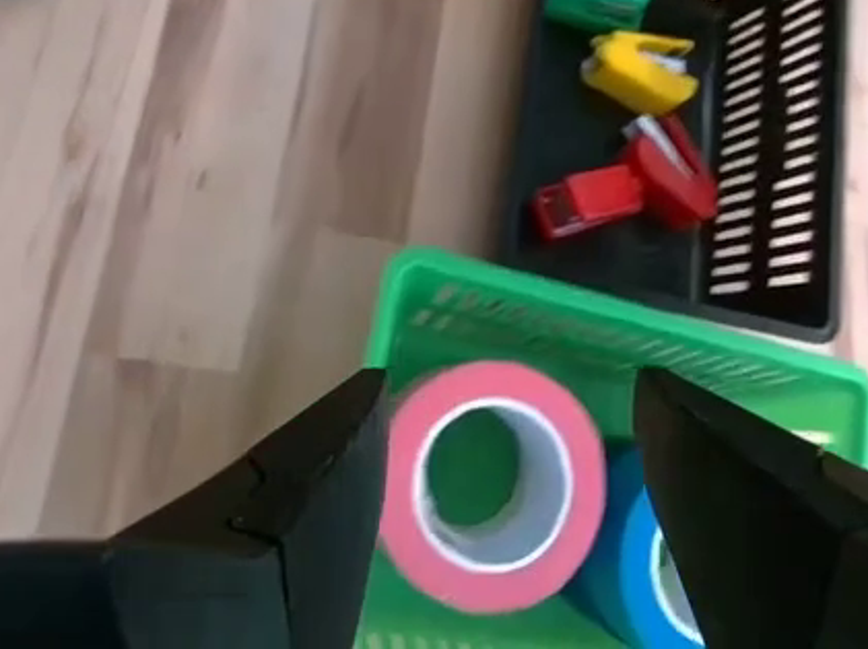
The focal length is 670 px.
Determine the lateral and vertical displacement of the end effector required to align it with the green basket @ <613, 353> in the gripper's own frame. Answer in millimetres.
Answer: right 38 mm / down 39 mm
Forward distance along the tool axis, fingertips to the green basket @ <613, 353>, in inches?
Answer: 3.6 in
